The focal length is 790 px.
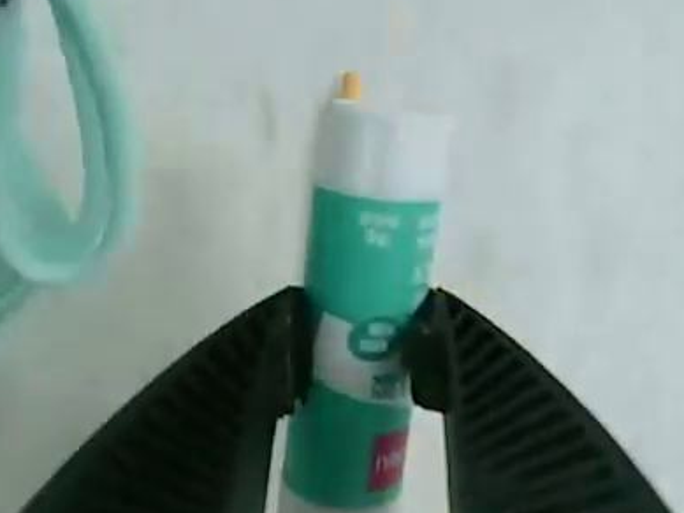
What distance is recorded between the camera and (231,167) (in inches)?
9.00

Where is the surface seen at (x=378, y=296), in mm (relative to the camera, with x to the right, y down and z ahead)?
(6, 6, 130)

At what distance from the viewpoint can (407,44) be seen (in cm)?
25.3

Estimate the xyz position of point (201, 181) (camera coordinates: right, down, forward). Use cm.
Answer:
(-3.9, -2.1, 22.6)

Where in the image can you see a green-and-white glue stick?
[361,303]

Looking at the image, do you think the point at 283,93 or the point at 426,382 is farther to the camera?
the point at 283,93

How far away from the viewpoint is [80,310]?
208 mm

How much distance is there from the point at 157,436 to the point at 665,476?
0.150 metres

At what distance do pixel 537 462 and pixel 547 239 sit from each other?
0.459 ft

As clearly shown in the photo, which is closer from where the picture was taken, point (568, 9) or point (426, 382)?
point (426, 382)

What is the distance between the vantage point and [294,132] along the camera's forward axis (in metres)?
0.236

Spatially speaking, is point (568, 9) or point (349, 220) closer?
point (349, 220)

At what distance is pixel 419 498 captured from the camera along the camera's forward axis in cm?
19.5

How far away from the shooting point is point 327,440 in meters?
0.140

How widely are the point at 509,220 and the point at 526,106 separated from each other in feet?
0.137

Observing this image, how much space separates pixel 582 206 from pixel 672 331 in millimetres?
45

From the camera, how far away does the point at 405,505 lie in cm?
19.5

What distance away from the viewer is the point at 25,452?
0.194 m
